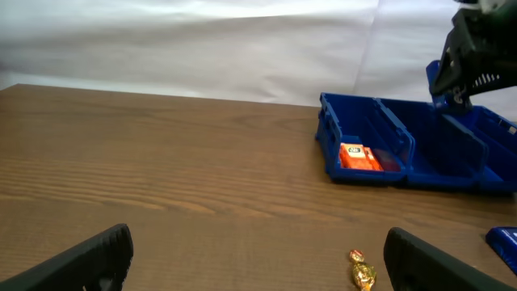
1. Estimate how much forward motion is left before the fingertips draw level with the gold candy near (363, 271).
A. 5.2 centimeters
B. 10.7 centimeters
B.
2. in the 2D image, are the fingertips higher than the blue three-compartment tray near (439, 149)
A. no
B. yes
A.
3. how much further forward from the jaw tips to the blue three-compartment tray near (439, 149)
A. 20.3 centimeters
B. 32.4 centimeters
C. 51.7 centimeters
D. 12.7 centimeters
B.
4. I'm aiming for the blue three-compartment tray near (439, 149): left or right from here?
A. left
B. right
B.
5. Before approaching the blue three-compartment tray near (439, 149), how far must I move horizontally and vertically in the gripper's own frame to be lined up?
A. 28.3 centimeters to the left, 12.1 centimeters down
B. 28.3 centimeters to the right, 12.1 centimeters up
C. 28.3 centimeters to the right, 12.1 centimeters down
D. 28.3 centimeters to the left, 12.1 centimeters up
C.
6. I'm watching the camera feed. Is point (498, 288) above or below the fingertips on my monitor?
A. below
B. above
A.
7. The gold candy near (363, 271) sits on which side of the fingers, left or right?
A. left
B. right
B.
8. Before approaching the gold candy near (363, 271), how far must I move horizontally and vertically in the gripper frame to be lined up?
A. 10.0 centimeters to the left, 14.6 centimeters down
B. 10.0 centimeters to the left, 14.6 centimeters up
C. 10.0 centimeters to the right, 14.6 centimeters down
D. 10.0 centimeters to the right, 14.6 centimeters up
C.
